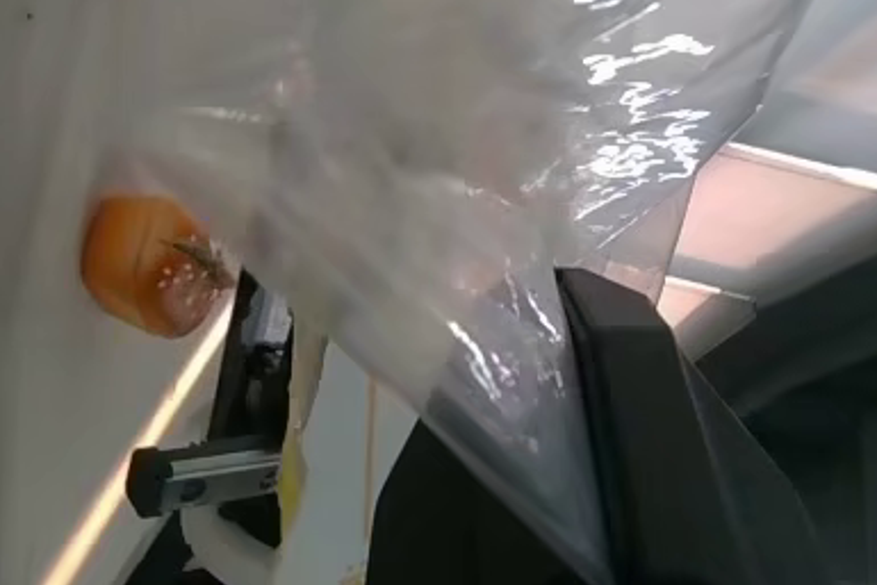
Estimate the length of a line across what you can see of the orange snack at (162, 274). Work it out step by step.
Physical size ≈ 5.2 cm
Endpoints: (91, 217), (208, 311)
Size in pixels = √((208 − 91)² + (311 − 217)²) = 150 px
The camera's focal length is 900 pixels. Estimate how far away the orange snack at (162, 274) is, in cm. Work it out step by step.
Depth = focal length × physical size / size in pixels = 900 × 5.2 / 150 = 31.2 cm
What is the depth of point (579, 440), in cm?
6.9
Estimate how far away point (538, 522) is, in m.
0.063
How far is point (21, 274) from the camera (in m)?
0.242
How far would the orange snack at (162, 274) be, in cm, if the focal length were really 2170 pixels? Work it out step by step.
Depth = focal length × physical size / size in pixels = 2170 × 5.2 / 150 = 75.2 cm
